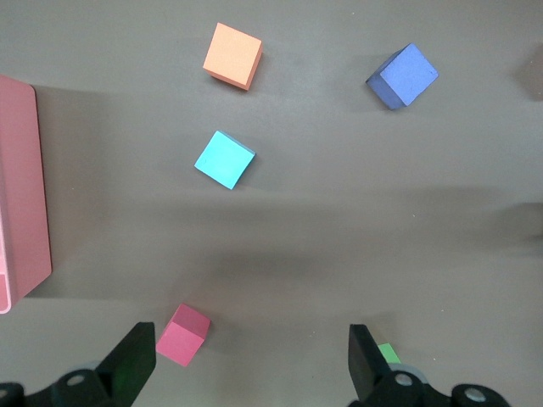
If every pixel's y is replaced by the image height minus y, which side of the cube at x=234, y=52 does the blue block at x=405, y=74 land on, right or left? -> right
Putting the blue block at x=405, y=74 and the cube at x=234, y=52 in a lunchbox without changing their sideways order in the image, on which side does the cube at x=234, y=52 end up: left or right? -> left
